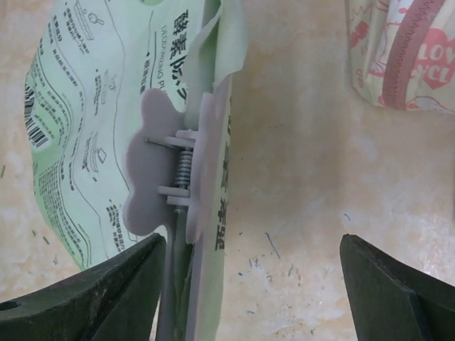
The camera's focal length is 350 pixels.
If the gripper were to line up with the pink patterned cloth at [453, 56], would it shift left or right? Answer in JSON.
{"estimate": "right"}
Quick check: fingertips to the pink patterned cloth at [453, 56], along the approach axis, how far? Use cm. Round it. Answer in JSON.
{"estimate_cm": 9}
